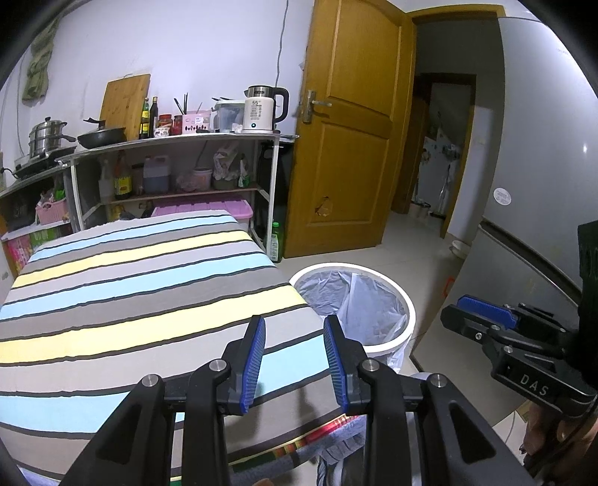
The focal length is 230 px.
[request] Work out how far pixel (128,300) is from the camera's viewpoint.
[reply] 26.0 cm.
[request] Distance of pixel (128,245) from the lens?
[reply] 38.1 cm.
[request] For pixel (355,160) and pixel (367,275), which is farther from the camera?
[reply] Pixel (355,160).
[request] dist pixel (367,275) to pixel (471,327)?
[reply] 37.1 cm.
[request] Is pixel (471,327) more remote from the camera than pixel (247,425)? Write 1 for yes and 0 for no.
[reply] 0
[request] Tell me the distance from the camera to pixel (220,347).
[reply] 23.0 cm.
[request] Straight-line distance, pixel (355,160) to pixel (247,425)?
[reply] 138.5 cm.
